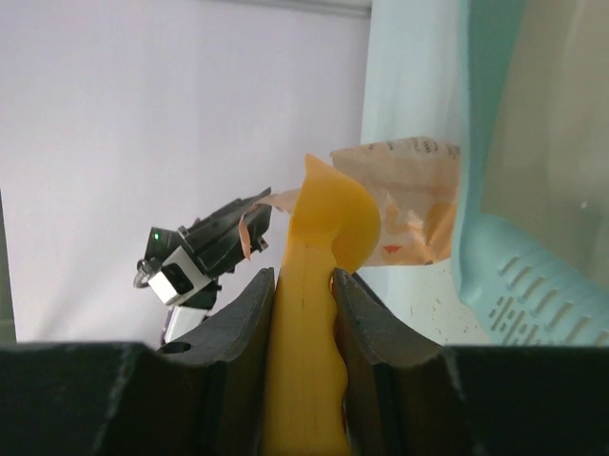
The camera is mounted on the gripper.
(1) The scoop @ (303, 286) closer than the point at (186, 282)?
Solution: yes
